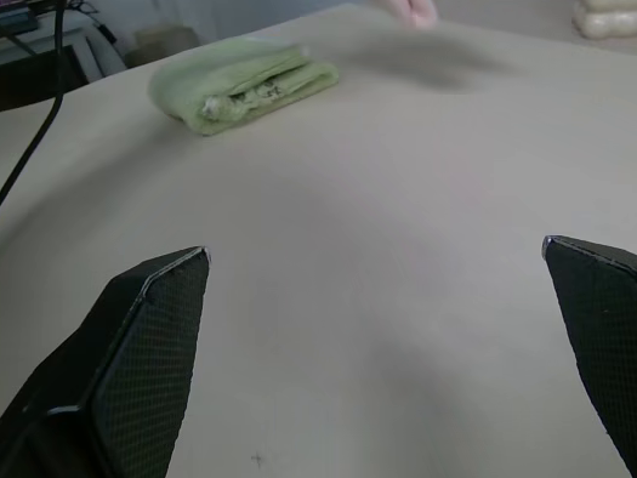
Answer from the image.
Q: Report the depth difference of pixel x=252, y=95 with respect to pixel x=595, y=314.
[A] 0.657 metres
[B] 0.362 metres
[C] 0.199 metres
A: [B]
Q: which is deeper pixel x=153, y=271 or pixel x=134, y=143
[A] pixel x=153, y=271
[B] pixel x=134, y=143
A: [B]
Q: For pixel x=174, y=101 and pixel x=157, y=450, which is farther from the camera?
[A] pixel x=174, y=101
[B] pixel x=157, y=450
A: [A]
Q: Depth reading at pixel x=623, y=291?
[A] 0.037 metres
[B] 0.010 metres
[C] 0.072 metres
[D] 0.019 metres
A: [C]
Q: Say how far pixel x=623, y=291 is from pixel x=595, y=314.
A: 0.010 metres
